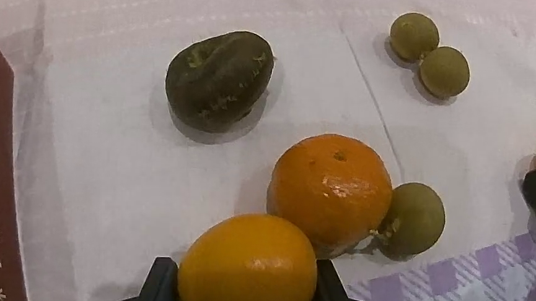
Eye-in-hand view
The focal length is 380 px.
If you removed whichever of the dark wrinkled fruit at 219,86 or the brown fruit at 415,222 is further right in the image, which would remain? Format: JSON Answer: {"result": "the dark wrinkled fruit"}
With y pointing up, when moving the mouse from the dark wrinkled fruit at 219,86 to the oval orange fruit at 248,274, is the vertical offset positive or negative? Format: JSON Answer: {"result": "negative"}
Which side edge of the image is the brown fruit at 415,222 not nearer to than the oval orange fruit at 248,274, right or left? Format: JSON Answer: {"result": "left"}
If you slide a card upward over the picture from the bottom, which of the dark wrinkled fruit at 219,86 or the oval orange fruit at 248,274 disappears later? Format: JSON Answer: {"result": "the dark wrinkled fruit"}
